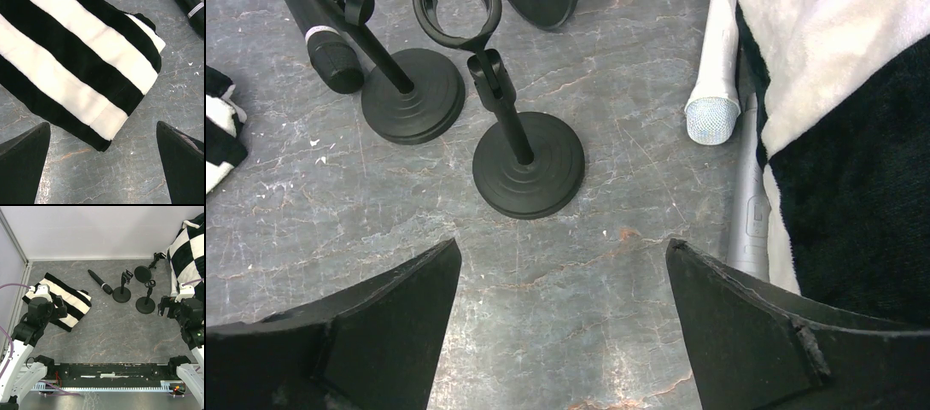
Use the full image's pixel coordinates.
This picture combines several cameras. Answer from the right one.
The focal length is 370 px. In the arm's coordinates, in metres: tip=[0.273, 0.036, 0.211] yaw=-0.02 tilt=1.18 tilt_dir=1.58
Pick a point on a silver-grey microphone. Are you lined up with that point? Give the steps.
Silver-grey microphone: pixel (750, 205)
Where the gripper would land if it went straight down: (579, 286)
Offset right in the picture: about 0.151 m
Offset up in the picture: about 0.067 m
Picture right, in the arm's axes = (cos(yaw), sin(yaw)) = (cos(-0.02), sin(-0.02)) = (1.000, -0.020)
Picture up, in the arm's axes = (-sin(yaw), cos(yaw)) = (0.020, 1.000)
Move = offset right * picture right + offset up * picture up = 0.151 * (1.000, -0.020) + 0.067 * (0.020, 1.000) = (0.152, 0.064) m
New position = tip + move = (0.273, 0.036) + (0.152, 0.064) = (0.425, 0.100) m
Distance to move = sqrt(0.152^2 + 0.064^2) = 0.165 m
Lined up (within 0.02 m)? 0.165 >= 0.02, so no
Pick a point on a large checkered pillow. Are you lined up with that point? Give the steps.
Large checkered pillow: pixel (846, 128)
Where the gripper would land if it went straight down: (579, 286)
Offset right in the picture: about 0.151 m
Offset up in the picture: about 0.071 m
Picture right, in the arm's axes = (cos(yaw), sin(yaw)) = (cos(-0.02), sin(-0.02)) = (1.000, -0.020)
Picture up, in the arm's axes = (-sin(yaw), cos(yaw)) = (0.020, 1.000)
Move = offset right * picture right + offset up * picture up = 0.151 * (1.000, -0.020) + 0.071 * (0.020, 1.000) = (0.152, 0.068) m
New position = tip + move = (0.273, 0.036) + (0.152, 0.068) = (0.425, 0.104) m
Distance to move = sqrt(0.152^2 + 0.068^2) = 0.167 m
Lined up (within 0.02 m)? 0.167 >= 0.02, so no
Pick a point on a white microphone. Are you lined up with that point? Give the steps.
White microphone: pixel (716, 77)
Where the gripper would land if it went straight down: (579, 286)
Offset right in the picture: about 0.131 m
Offset up in the picture: about 0.189 m
Picture right, in the arm's axes = (cos(yaw), sin(yaw)) = (cos(-0.02), sin(-0.02)) = (1.000, -0.020)
Picture up, in the arm's axes = (-sin(yaw), cos(yaw)) = (0.020, 1.000)
Move = offset right * picture right + offset up * picture up = 0.131 * (1.000, -0.020) + 0.189 * (0.020, 1.000) = (0.135, 0.186) m
New position = tip + move = (0.273, 0.036) + (0.135, 0.186) = (0.408, 0.222) m
Distance to move = sqrt(0.135^2 + 0.186^2) = 0.230 m
Lined up (within 0.02 m)? 0.230 >= 0.02, so no
